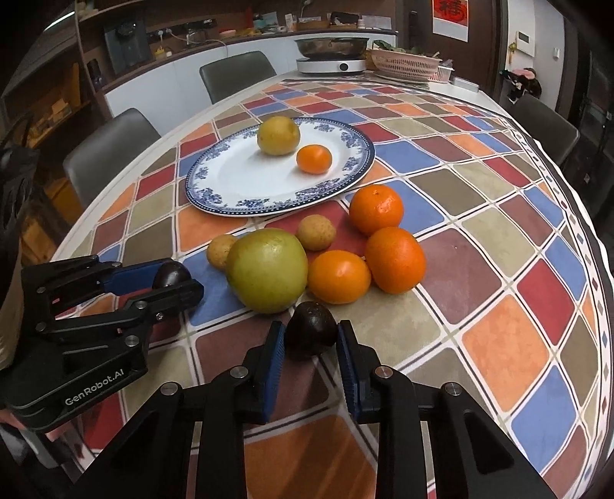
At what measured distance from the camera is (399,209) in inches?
6.17

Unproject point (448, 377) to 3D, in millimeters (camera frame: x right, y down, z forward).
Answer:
(82, 67, 112)

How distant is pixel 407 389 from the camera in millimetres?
64

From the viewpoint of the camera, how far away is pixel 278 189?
8.64 inches

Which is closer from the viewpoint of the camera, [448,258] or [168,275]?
[168,275]

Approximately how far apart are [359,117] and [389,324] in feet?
1.123

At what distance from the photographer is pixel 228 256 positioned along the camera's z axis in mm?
126

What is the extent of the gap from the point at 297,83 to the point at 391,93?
0.284 m

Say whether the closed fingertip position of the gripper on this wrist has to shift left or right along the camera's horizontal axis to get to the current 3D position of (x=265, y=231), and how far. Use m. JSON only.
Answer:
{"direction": "left", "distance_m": 0.026}

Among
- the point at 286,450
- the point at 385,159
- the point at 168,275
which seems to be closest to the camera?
the point at 286,450

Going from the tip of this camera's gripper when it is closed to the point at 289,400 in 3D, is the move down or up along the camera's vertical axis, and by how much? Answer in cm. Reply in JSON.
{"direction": "down", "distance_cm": 3.9}

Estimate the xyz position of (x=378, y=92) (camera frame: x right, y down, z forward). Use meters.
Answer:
(0.163, -0.411, 0.440)

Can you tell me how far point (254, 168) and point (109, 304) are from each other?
0.212 m

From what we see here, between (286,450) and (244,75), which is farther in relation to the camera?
(244,75)

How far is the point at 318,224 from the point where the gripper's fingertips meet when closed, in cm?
7.2

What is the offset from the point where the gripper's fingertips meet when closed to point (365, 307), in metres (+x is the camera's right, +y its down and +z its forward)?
(0.034, -0.010, 0.016)

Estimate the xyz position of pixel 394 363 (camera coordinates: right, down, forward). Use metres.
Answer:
(0.048, 0.057, 0.122)

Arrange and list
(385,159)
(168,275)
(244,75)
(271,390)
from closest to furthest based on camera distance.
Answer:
(271,390) < (168,275) < (385,159) < (244,75)

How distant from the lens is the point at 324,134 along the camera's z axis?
27.9 centimetres

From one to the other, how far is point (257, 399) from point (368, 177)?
0.217m

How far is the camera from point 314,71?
59.0 cm

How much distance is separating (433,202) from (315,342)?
0.172 m

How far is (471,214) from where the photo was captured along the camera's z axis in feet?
0.608

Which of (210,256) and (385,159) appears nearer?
(210,256)

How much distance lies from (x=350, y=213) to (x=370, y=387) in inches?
5.09

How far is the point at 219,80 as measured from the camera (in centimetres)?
66.1

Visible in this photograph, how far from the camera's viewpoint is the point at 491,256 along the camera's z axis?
0.157 meters
